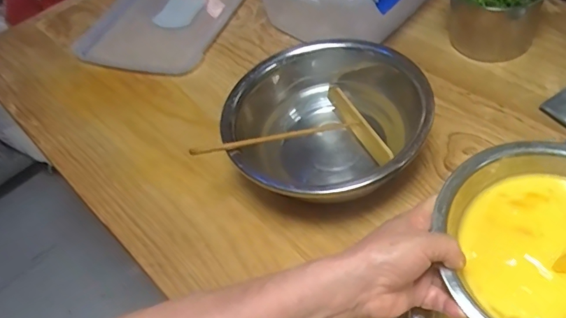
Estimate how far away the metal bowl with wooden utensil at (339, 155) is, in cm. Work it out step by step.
Edges: (220, 120), (432, 120)
Actual size ≈ 29.3 cm
Size in pixels = 432 - 220 = 212 px
Focal length ≈ 460 px
Distance from the camera = focal length × actual size / size in pixels = 460 × 29.3 / 212 = 63.6 cm
